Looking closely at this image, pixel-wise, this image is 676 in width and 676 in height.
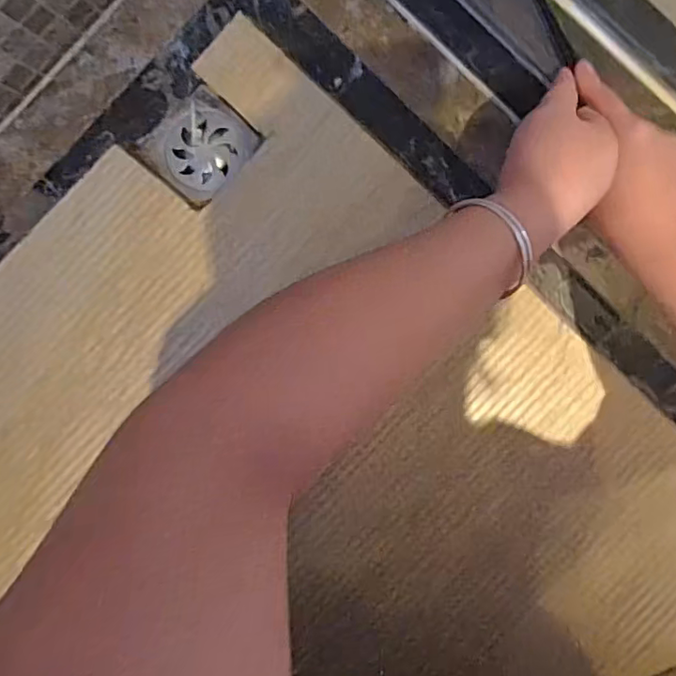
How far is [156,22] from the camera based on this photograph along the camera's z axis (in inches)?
22.75

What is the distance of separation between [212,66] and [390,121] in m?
0.183

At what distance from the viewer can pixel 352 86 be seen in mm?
563

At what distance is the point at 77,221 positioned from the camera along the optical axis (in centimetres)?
58.4

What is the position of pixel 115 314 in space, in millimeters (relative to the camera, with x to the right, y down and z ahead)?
(-214, -29, 597)

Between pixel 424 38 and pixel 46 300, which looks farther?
pixel 46 300

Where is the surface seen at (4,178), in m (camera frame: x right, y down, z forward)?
(-0.330, -0.164, 0.608)

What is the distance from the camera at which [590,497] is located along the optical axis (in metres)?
0.575

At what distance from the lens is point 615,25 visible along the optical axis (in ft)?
1.317

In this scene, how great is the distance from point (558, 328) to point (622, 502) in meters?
0.182

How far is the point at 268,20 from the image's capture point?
56.0cm

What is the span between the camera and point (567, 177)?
0.316 m

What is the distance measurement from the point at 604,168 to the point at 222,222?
0.368 m

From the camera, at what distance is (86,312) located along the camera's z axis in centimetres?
60.0

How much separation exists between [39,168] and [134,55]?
148 millimetres

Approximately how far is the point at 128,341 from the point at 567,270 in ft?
1.438

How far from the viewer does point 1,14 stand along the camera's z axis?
0.497 metres

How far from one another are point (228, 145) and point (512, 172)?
1.134ft

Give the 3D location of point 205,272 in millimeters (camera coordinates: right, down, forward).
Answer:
(-127, -68, 586)
